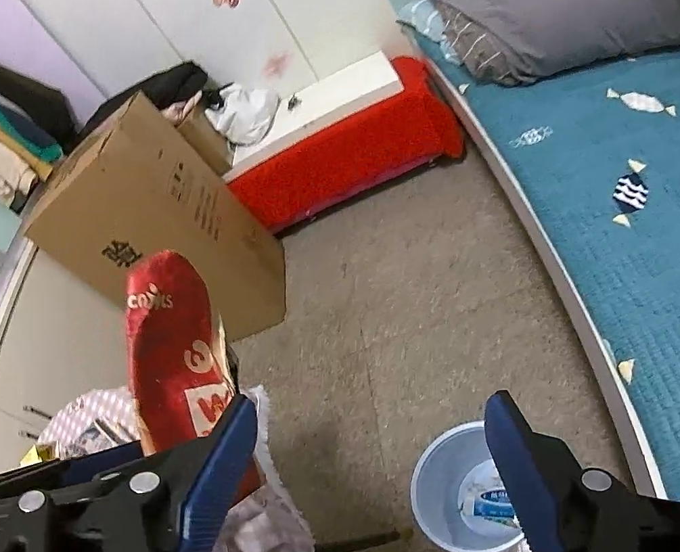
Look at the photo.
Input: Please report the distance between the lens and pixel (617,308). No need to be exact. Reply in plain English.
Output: The camera is separated from pixel (617,308) by 51cm.
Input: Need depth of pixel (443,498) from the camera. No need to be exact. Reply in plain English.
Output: The depth of pixel (443,498) is 76cm.
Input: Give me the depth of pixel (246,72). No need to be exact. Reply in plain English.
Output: From the lens, pixel (246,72) is about 144cm away.
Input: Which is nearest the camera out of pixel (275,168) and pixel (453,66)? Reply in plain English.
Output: Of pixel (275,168) and pixel (453,66), nearest the camera position is pixel (453,66).
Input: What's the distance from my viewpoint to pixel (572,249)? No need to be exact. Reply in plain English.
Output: Pixel (572,249) is at a depth of 61cm.
